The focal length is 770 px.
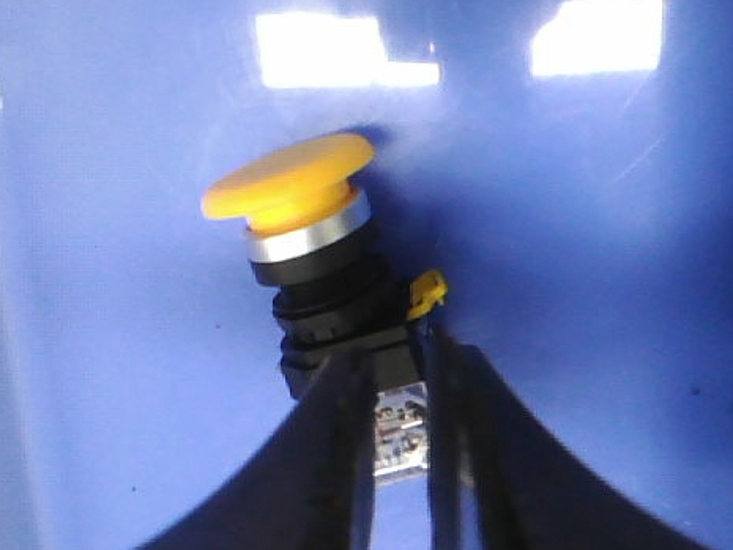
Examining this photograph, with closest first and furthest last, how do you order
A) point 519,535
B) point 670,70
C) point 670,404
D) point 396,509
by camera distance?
point 519,535
point 396,509
point 670,70
point 670,404

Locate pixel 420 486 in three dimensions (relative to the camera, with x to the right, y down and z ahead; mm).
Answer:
(7, 26, 98)

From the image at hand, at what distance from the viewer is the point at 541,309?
18.1cm

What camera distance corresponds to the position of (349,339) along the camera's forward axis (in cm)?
15.2

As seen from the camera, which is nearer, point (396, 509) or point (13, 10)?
point (396, 509)

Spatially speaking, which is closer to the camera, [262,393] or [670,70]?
[670,70]

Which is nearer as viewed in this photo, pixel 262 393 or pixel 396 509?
pixel 396 509

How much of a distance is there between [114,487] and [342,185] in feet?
0.373

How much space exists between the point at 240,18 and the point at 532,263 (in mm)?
86

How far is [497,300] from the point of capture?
18.2 centimetres

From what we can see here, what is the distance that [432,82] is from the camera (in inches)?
6.59

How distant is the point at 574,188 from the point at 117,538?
0.506 feet

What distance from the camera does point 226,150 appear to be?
0.181 metres

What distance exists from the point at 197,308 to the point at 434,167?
0.228 ft

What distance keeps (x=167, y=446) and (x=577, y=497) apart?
158 mm

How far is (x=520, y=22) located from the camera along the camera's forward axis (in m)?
0.159

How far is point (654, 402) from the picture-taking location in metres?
0.184

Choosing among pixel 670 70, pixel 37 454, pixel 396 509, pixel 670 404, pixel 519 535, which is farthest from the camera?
pixel 37 454

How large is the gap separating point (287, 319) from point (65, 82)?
80mm

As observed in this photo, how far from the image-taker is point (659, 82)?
0.159 metres

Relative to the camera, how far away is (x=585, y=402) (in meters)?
0.187

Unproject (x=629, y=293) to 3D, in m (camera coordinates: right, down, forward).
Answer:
(0.060, 0.004, 0.176)

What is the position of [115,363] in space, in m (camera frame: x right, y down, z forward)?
(-0.064, 0.022, 0.204)
